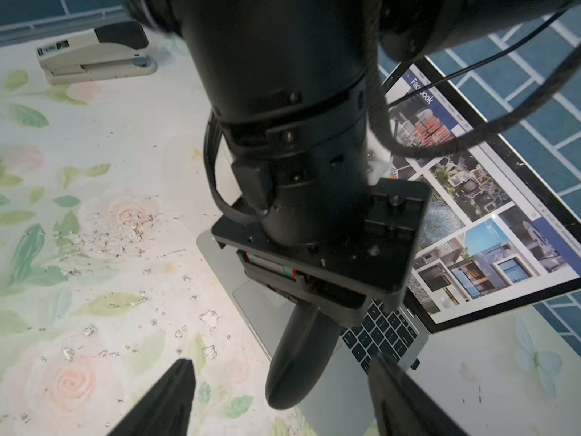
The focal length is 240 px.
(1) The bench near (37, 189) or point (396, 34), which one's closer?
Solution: point (396, 34)
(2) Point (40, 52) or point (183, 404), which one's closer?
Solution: point (183, 404)
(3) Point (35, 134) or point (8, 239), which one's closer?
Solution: point (8, 239)
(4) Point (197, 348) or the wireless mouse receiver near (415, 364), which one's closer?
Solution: point (197, 348)
